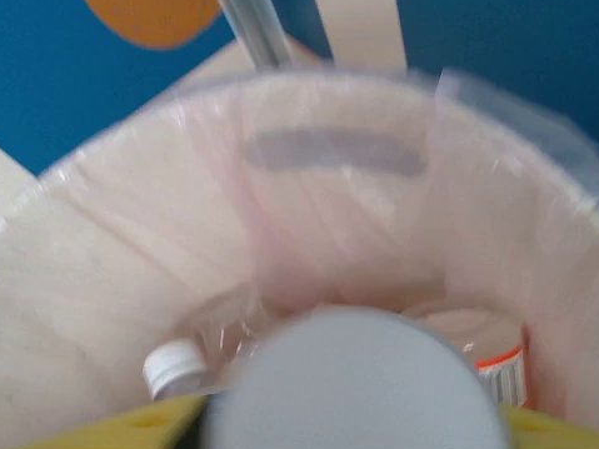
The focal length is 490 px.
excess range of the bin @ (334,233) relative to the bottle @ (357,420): 0.21 meters
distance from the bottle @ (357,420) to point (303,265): 0.24 meters
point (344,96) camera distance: 0.20 meters
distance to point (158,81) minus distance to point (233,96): 0.31 meters
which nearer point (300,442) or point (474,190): point (300,442)
